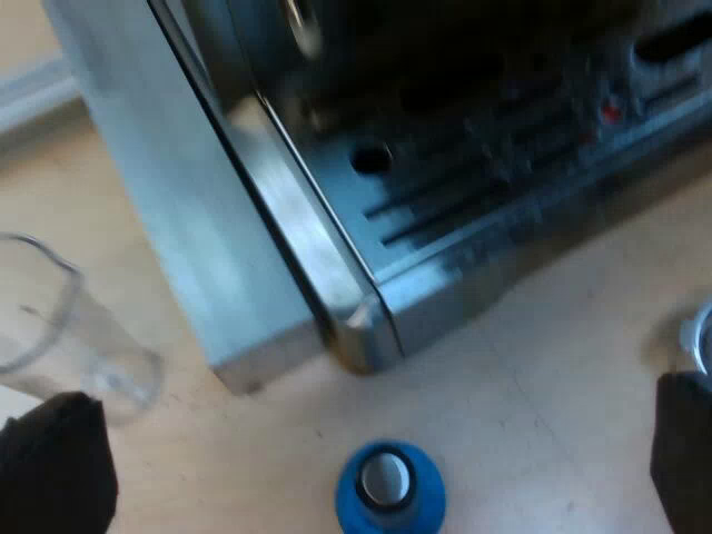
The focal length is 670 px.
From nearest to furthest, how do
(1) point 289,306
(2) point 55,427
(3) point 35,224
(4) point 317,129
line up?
(2) point 55,427, (1) point 289,306, (4) point 317,129, (3) point 35,224

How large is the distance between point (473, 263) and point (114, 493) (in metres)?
0.21

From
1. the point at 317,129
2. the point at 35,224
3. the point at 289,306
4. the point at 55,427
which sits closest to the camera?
the point at 55,427

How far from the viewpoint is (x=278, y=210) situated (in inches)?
12.65

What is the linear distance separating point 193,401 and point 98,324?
9.3cm

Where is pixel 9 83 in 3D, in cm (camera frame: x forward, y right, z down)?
(42.1, -22.0, -12.4)

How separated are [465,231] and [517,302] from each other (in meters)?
0.07

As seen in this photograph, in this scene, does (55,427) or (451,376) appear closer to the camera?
(55,427)

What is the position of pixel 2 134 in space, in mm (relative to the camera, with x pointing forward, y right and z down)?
(376, -200, -83)

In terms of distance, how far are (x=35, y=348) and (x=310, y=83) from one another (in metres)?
0.18

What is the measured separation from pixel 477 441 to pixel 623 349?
0.289 feet

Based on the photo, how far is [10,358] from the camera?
0.26 m

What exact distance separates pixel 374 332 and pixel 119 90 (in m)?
0.19

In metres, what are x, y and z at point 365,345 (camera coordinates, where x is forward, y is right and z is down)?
(0.308, 0.000, 0.028)

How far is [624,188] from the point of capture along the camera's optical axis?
1.053 ft

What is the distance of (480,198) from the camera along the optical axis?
0.32 m

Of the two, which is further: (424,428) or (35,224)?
(35,224)

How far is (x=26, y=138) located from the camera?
1.267ft

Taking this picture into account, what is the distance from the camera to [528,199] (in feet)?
1.03

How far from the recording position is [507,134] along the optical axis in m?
0.33

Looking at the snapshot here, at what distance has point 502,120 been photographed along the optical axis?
330mm

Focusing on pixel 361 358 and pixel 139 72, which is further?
pixel 139 72

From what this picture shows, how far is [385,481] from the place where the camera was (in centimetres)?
25.6
